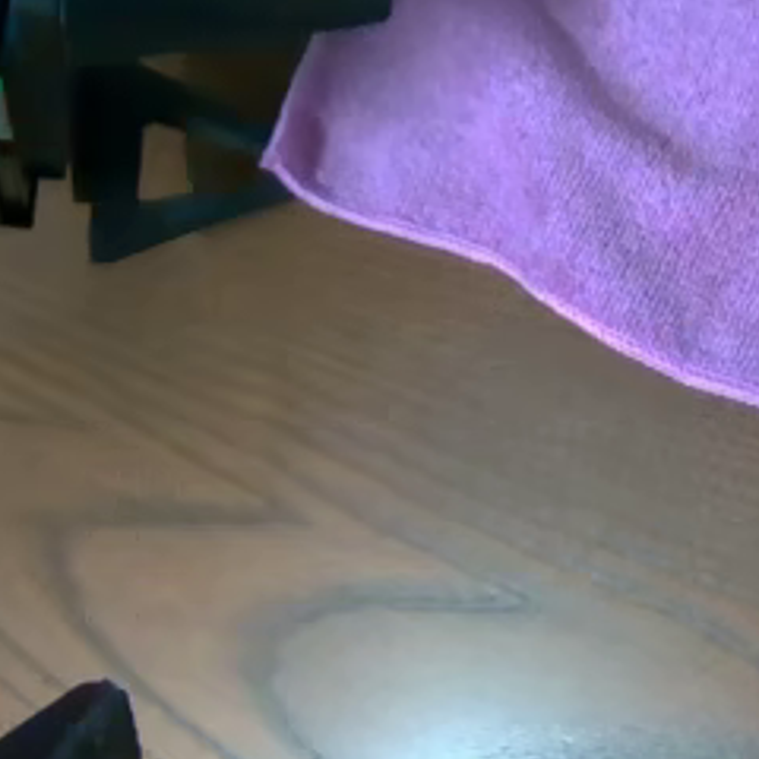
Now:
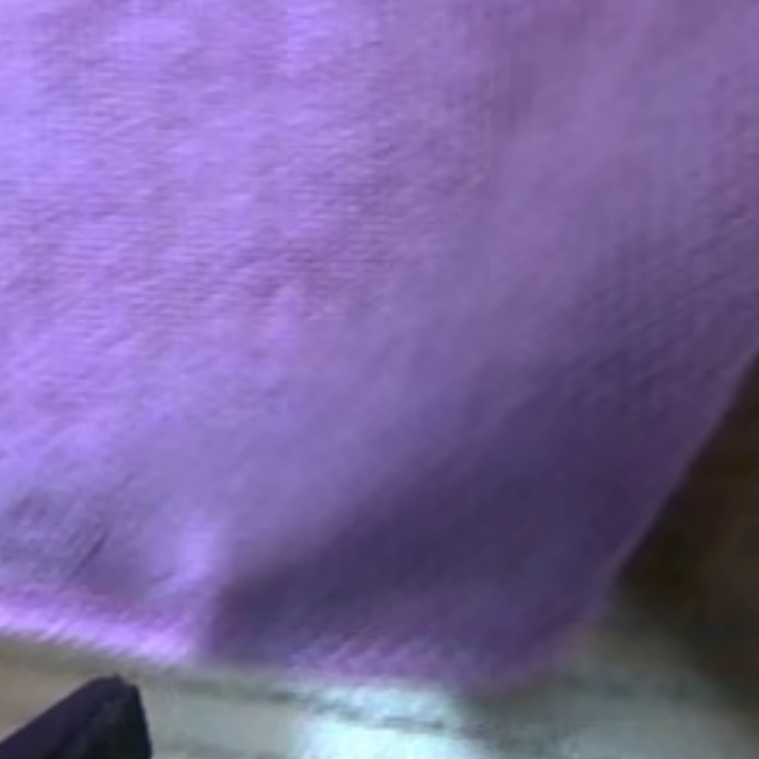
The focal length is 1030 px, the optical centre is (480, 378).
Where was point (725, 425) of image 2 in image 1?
out of view
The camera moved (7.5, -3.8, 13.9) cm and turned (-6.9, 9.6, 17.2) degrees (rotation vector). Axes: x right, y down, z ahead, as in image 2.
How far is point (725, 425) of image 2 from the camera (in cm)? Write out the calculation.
In image 1: out of view, so can't triangulate
Depth by eye ≈ 11.1 cm
